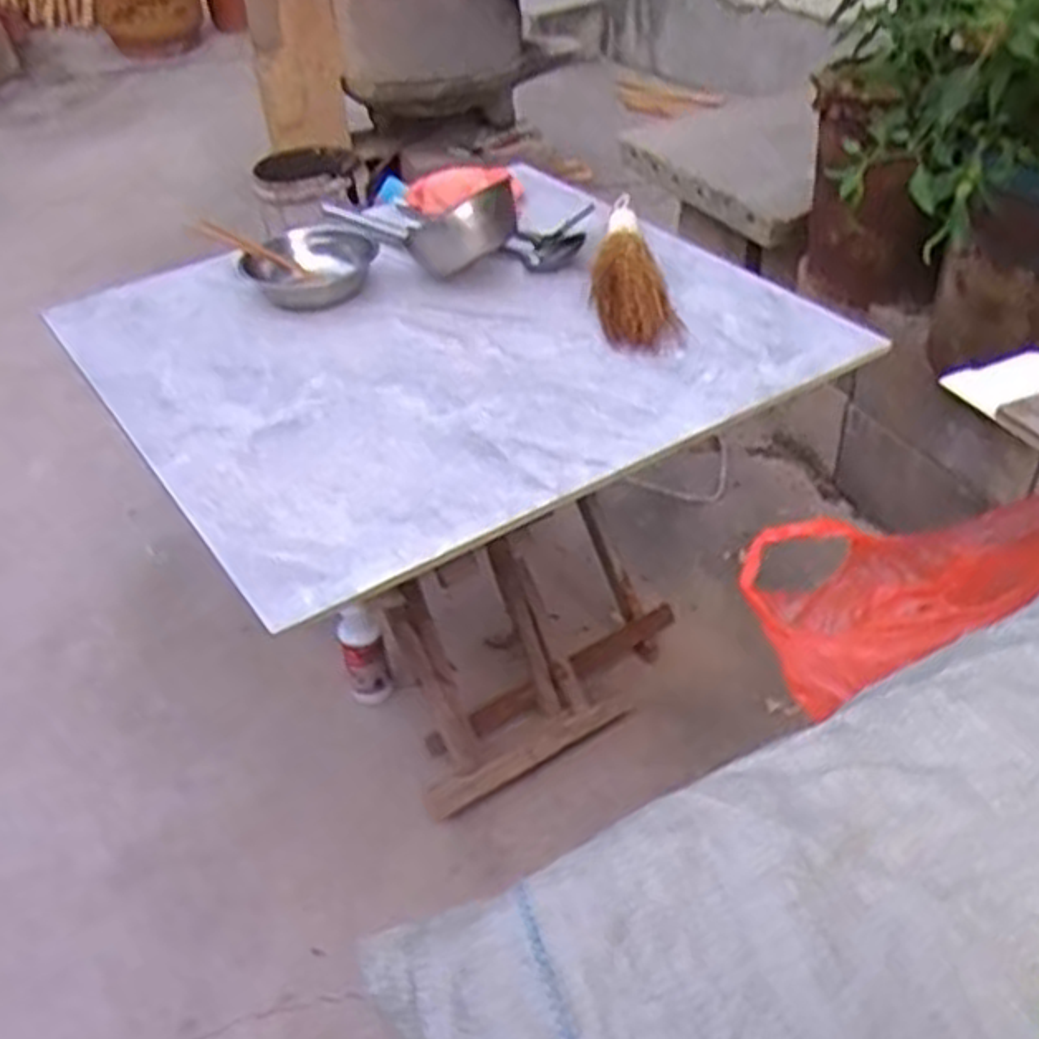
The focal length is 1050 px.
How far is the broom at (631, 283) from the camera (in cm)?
135.7
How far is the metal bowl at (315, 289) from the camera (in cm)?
139.7
